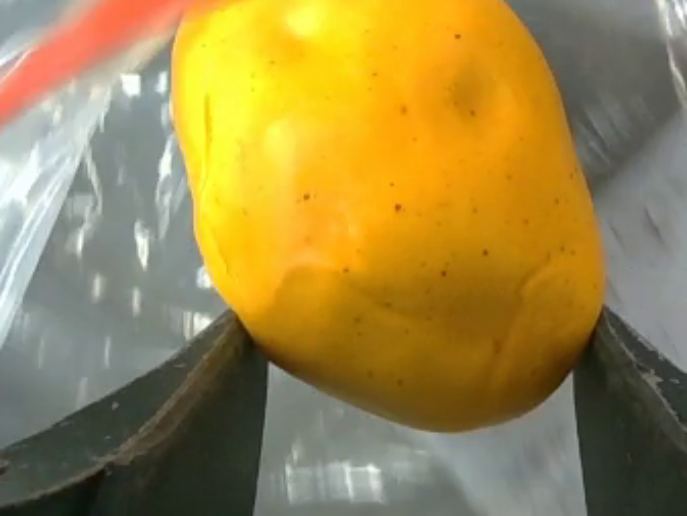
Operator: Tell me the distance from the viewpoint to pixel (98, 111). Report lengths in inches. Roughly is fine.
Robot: About 9 inches.
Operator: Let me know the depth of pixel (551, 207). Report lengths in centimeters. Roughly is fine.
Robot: I'd say 11 centimeters.
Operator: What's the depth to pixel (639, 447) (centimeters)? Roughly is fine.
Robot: The depth is 10 centimeters.
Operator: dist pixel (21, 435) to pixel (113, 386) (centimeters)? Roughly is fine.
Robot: The distance is about 3 centimeters.
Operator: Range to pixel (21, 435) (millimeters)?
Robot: Somewhere near 240 millimeters.
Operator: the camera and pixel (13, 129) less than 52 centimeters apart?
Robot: yep
